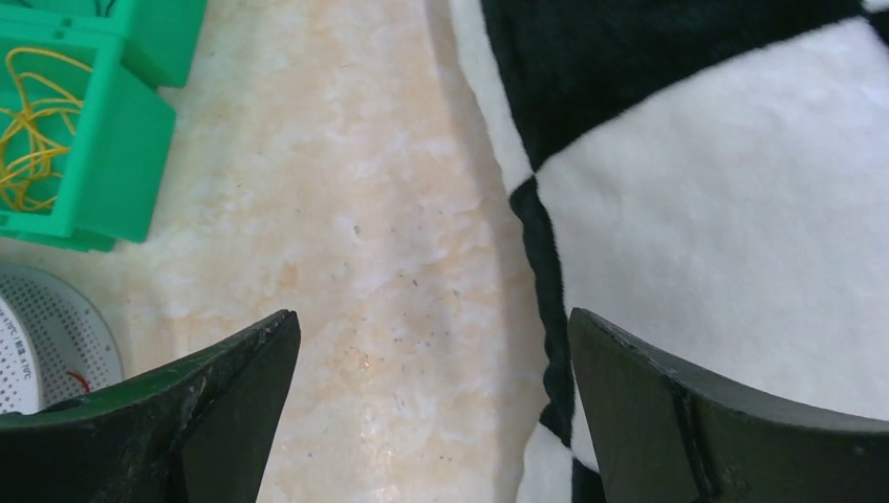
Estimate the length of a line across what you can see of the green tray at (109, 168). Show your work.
Physical span ~ 13.0 cm
Edges: (87, 33), (87, 248)
Span in the image = 248 - 33 = 215 px
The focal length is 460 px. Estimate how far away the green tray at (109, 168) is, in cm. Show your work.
Depth = focal length * physical span / span in the image = 460 * 13.0 / 215 = 27.8 cm
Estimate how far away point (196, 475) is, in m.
0.086
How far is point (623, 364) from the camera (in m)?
0.105
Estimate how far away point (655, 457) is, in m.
0.089
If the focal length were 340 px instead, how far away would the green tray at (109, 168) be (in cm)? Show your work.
Depth = focal length * physical span / span in the image = 340 * 13.0 / 215 = 20.6 cm
